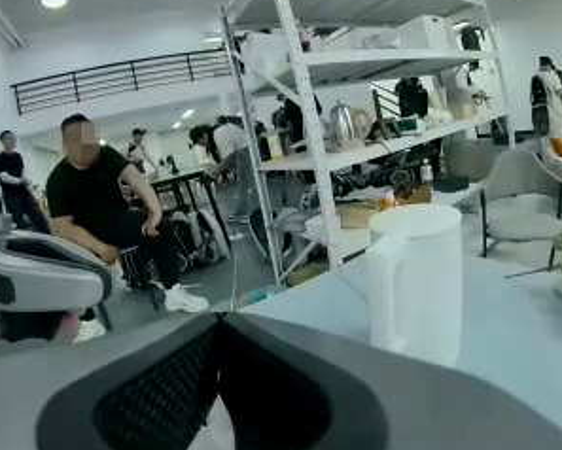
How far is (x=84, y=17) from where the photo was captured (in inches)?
182.10

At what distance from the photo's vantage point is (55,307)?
15.2 cm

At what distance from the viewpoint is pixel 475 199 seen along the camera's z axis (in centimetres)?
220.4

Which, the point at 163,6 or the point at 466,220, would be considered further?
the point at 163,6

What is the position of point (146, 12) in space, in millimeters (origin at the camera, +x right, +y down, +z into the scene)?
(-3192, -5264, 5370)

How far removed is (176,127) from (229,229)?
501.1 centimetres

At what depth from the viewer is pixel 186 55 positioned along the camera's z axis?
6115mm

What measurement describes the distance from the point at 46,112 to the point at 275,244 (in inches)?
270.89

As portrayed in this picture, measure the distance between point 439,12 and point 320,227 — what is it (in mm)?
2008

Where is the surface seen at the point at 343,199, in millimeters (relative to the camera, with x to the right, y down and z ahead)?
(338, -133, 1560)

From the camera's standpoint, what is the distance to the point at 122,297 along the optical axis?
72.98 inches

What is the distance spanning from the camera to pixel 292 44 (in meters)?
0.955

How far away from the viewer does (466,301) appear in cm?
57.4

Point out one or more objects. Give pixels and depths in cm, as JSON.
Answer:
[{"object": "kettle", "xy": [415, 276], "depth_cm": 37.5}]

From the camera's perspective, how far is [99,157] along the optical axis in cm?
135.2

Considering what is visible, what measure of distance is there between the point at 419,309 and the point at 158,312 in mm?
1596

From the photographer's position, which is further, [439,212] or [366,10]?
[366,10]
